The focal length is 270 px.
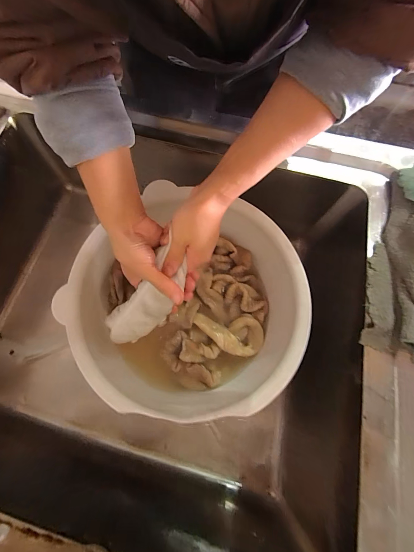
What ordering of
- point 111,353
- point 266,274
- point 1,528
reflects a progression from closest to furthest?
point 1,528, point 111,353, point 266,274

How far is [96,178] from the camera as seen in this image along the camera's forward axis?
27.6 cm

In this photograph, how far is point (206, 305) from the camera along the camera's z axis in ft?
1.486

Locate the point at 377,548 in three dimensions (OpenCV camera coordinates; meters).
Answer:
(0.130, 0.206, 0.257)

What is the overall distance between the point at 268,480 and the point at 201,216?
14.97 inches

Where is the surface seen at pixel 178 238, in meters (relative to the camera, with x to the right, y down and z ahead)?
(-0.034, -0.045, 0.304)

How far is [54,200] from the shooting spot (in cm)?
49.9

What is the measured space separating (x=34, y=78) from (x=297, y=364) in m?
0.411

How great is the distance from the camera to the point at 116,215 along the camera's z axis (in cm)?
29.5

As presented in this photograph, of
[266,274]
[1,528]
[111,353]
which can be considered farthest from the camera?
[266,274]

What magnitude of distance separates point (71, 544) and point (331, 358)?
12.58 inches

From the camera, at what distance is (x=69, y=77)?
219 mm

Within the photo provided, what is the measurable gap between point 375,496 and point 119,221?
340mm

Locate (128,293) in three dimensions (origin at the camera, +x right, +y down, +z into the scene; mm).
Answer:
(-130, 25, 443)

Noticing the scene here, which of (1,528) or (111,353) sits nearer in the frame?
(1,528)

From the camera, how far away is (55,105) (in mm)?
238

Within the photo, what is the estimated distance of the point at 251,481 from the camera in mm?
433

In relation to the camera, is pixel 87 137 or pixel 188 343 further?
pixel 188 343

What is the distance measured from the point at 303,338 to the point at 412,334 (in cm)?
11.5

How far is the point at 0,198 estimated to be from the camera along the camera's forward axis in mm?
379

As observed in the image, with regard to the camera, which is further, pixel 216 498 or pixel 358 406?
pixel 216 498

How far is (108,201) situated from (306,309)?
283mm

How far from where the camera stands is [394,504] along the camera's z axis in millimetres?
266
